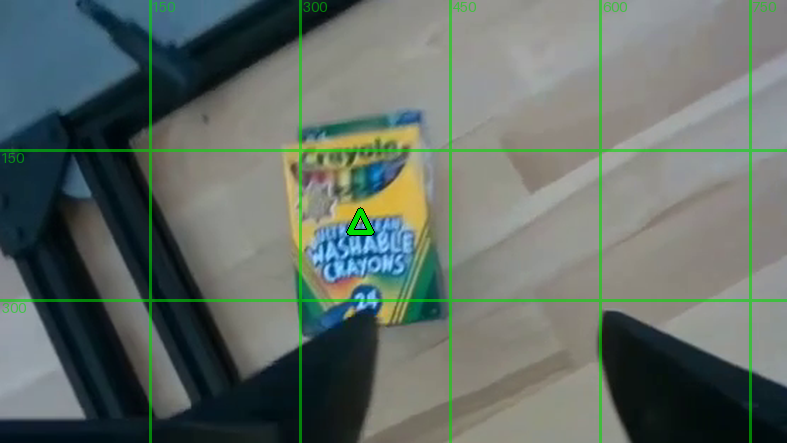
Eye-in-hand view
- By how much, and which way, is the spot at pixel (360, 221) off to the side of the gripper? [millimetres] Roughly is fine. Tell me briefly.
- Estimate: 52mm left.
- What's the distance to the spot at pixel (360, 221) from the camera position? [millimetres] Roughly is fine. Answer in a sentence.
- It's roughly 225mm from the lens.
